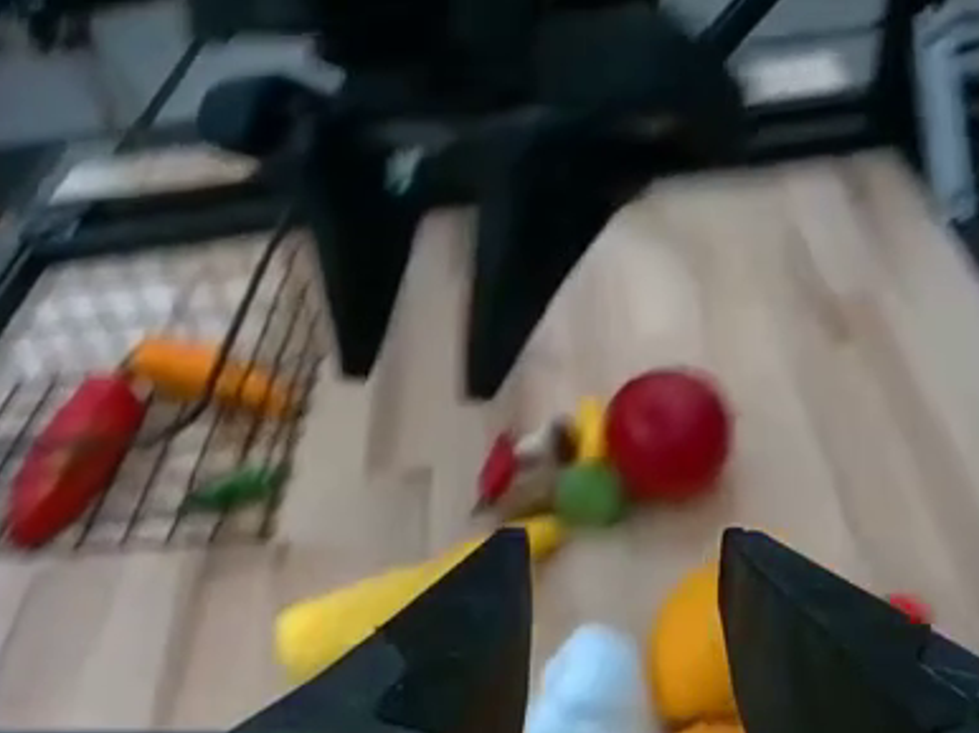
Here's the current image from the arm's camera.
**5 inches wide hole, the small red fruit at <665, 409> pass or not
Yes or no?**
yes

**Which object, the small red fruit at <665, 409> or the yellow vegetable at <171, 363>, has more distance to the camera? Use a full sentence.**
Between the small red fruit at <665, 409> and the yellow vegetable at <171, 363>, the object deeper in the scene is the yellow vegetable.

